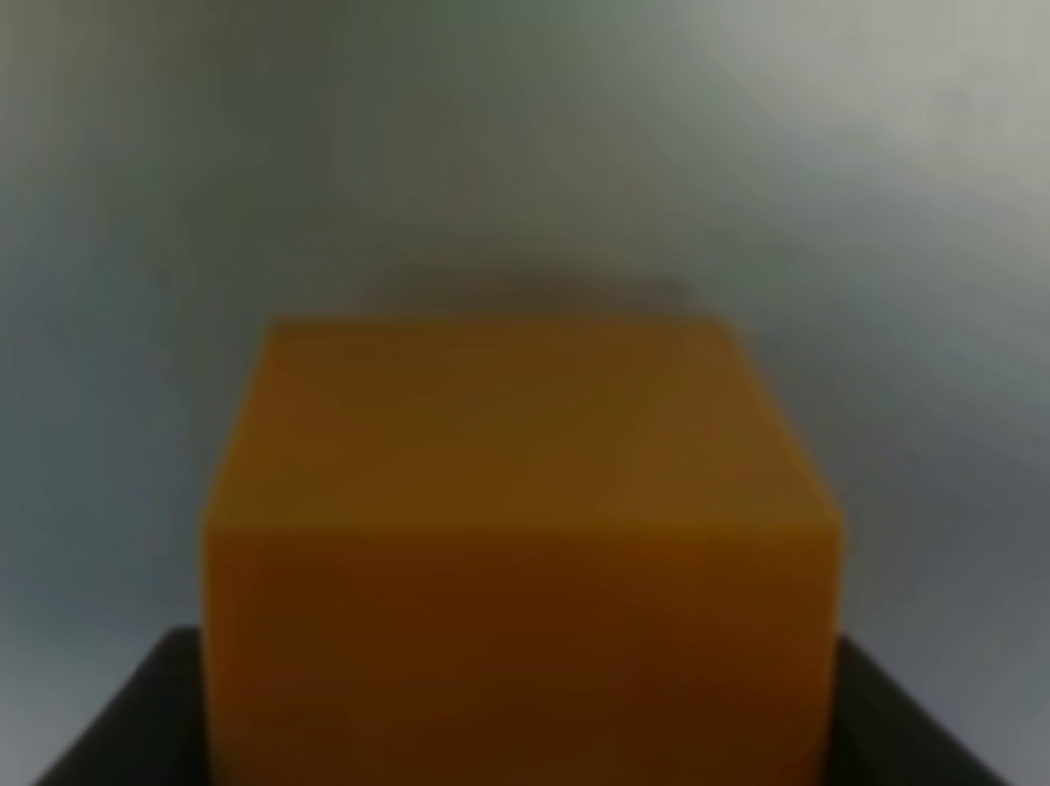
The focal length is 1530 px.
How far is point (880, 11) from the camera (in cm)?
13.9
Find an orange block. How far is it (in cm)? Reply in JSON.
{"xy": [522, 560], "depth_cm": 9.6}
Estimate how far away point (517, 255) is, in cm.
14.8
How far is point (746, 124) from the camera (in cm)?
14.3
